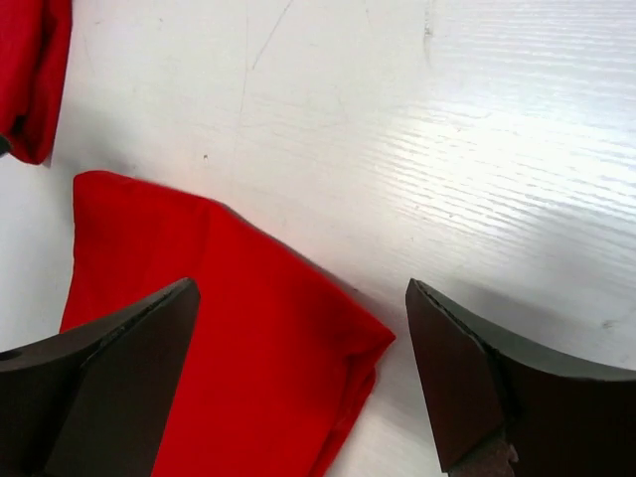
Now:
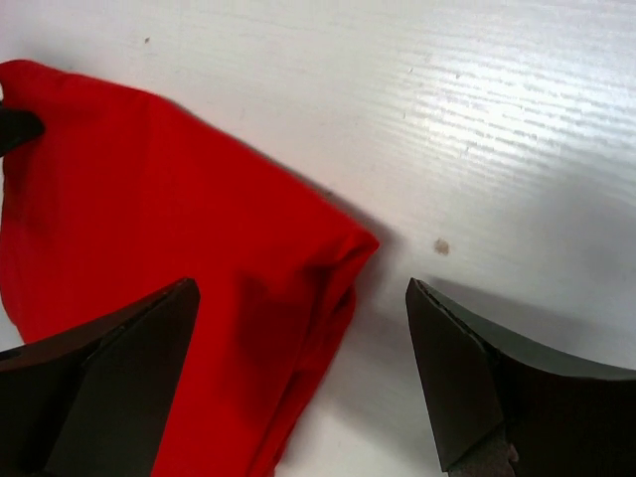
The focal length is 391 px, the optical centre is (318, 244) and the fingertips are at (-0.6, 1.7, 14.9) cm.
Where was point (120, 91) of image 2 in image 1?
[181, 197]
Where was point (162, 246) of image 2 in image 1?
[214, 323]
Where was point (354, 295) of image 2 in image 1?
[375, 373]
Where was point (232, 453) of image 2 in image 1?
out of view
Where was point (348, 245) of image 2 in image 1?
[373, 337]
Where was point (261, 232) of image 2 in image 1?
[302, 319]
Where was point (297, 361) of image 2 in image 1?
[333, 423]
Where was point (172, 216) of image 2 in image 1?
[224, 299]
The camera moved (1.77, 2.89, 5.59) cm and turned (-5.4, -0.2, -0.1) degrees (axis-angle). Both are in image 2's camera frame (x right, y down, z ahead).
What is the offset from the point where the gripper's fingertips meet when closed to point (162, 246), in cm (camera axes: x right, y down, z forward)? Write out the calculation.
In image 1: (214, 323)
Lens distortion: small
Without the rotation = (214, 323) rotated by (5.4, 0.2, 0.1) degrees = (217, 285)
Shift in x = 217 - 162 = 55 px
Pixels from centre = 217 - 318 = -101 px
Depth = (focal length · move right - pixels from centre · move ahead) / shift = (391 · 1.77 - (-101) · 5.59) / 55 = (692.07 - (-564.59)) / 55 = 1256.66 / 55 = 22.8 cm
Right of the camera = (x - centre x) · depth / focal length = (162 - 318) · 22.8 / 391 = -9.1 cm
Down from the camera = (y - centre y) · depth / focal length = (246 - 244) · 22.8 / 391 = 0.1 cm
Offset = (right, down, depth) - fingertips = (-9.1, 0.1, 22.8) - (-0.6, 1.7, 14.9) = (-8.5, -1.6, 7.9) cm
Would closing now pinch that exact spot? no
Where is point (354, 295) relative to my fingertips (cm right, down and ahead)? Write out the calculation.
In image 1: (375, 373)
Lens distortion: small
Without the rotation = (375, 373) rotated by (5.4, 0.2, 0.1) degrees = (375, 333)
Shift in y = 333 - 295 = 38 px
Pixels from centre = 333 - 244 = 89 px
Depth = (focal length · move down - pixels from centre · move ahead) / shift = (391 · 2.89 - 89 · 5.59) / 38 = (1129.99 - 497.51) / 38 = 632.48 / 38 = 16.6 cm
Right of the camera = (x - centre x) · depth / focal length = (354 - 318) · 16.6 / 391 = 1.5 cm
Down from the camera = (y - centre y) · depth / focal length = (295 - 244) · 16.6 / 391 = 2.2 cm
Offset = (right, down, depth) - fingertips = (1.5, 2.2, 16.6) - (-0.6, 1.7, 14.9) = (2.1, 0.5, 1.7) cm
Would closing now pinch that exact spot? maybe
